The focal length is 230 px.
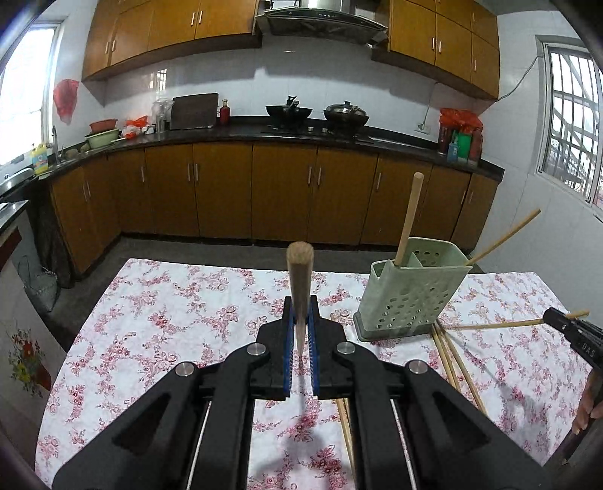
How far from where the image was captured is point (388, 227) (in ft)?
5.224

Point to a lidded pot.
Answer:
[346, 113]

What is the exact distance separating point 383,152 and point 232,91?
128.0 cm

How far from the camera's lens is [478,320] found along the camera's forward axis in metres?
0.349

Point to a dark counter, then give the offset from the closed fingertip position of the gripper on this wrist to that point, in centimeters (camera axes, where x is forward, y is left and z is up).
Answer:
[241,134], offset (114.4, 35.8, 70.8)

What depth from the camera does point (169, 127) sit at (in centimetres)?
159.2

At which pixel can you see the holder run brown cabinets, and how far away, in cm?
[283,192], 143.1 cm

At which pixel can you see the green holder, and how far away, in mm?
[409,298], 270 mm

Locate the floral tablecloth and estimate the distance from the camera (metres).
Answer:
(170,320), 0.305 metres

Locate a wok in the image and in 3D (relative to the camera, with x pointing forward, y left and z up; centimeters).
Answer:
(289, 110), at (128.2, 6.8, 83.9)

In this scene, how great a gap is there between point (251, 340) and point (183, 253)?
1411mm

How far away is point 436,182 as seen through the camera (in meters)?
1.403

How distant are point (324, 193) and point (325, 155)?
0.243 m

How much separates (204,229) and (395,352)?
151.6 cm

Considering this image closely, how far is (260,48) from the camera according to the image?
1.348 metres

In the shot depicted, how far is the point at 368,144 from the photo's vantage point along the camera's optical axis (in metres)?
1.305

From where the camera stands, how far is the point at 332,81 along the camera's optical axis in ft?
5.002

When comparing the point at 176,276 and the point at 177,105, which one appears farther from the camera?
the point at 177,105

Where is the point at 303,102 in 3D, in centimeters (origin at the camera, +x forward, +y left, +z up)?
(161.2, -2.7, 114.0)

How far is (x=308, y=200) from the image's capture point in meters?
1.466

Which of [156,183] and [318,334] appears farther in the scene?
[156,183]

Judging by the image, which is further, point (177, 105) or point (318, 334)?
point (177, 105)

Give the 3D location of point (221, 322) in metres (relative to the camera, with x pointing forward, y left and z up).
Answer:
(0.321, 0.119, -0.117)
